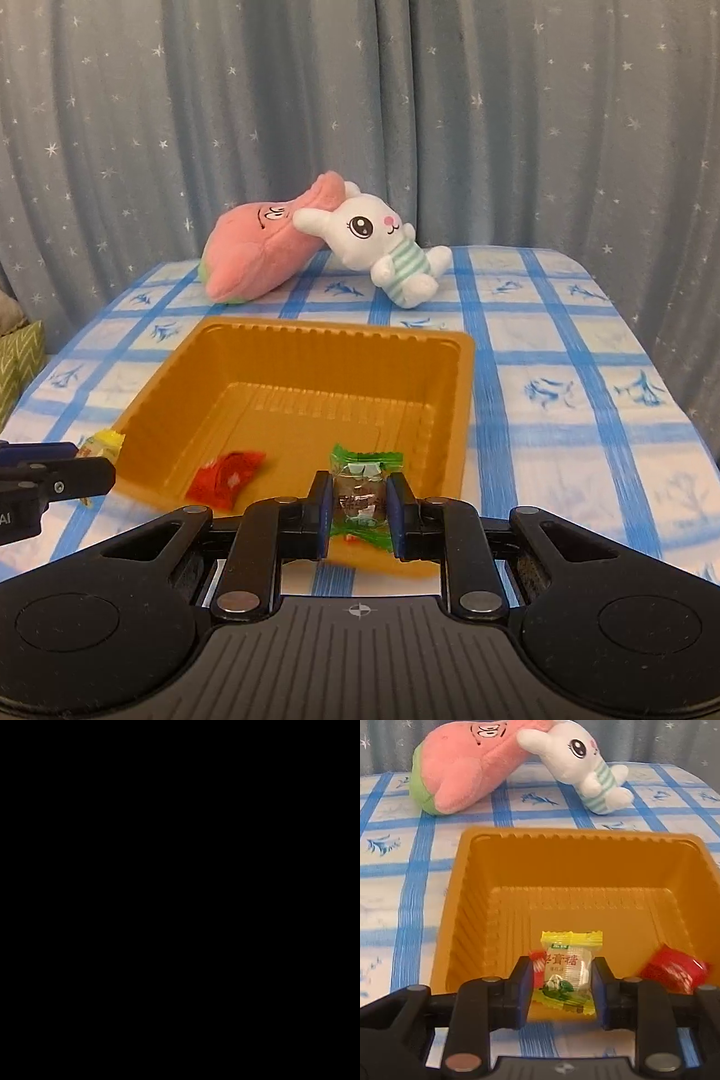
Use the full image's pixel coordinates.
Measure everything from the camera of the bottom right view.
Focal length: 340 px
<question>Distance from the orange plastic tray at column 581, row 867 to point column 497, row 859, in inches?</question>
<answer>~3.7 in</answer>
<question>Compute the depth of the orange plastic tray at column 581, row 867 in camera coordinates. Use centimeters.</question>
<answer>~38.0 cm</answer>
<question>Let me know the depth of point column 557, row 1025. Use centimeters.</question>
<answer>~28.0 cm</answer>
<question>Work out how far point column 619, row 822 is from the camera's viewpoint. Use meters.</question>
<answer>~0.512 m</answer>
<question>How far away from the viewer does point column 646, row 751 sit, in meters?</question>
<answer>~0.758 m</answer>
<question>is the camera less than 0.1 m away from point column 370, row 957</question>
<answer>nope</answer>
